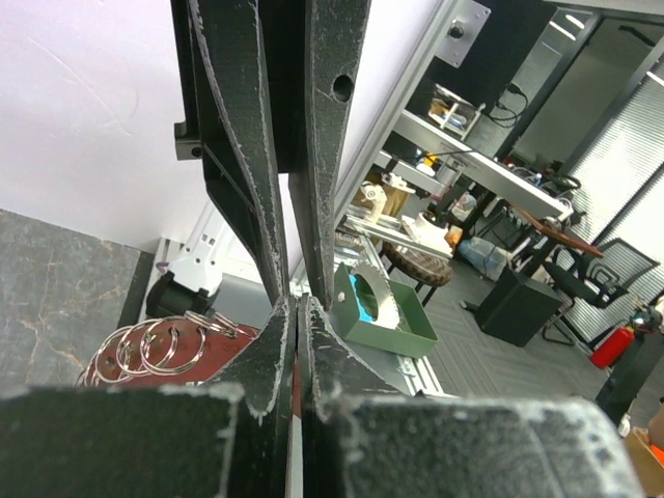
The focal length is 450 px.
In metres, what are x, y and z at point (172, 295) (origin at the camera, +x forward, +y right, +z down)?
(0.550, -0.200, 0.058)

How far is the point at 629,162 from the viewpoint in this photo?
4185 mm

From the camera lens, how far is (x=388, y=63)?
0.768 m

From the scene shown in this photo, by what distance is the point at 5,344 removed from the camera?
52.6 centimetres

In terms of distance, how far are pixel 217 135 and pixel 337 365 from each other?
0.125m

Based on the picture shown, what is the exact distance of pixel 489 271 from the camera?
13.441 feet

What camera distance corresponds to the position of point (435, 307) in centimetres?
311.4

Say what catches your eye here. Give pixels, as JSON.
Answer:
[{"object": "rings", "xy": [142, 348]}]

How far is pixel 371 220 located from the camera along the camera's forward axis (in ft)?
4.841

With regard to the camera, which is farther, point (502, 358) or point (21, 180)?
point (502, 358)

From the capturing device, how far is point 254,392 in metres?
0.075

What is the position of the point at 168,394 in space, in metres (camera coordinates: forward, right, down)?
(0.033, -0.012, 0.011)

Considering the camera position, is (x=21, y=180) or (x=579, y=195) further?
(x=579, y=195)

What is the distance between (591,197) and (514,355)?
6.947 ft

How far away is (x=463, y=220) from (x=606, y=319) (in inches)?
54.84

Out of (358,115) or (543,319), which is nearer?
(358,115)

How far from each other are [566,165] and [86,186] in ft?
15.061

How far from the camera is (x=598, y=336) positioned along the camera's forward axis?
12.473 feet
